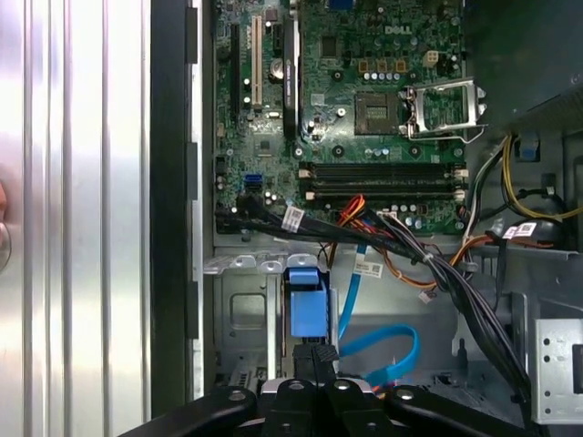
Query: what is distance of the surface at x=418, y=410 to the camera
Measure in centimeters. Roughly is fine.
Result: Approx. 10 centimetres.
Query: Is it the surface at x=281, y=139 or the surface at x=469, y=286 that's farther from the camera?
Result: The surface at x=281, y=139.
Query: Estimate the distance between the camera and the surface at x=138, y=190. Measure in centimeters. Roughly is fine.
Result: Approx. 37 centimetres.
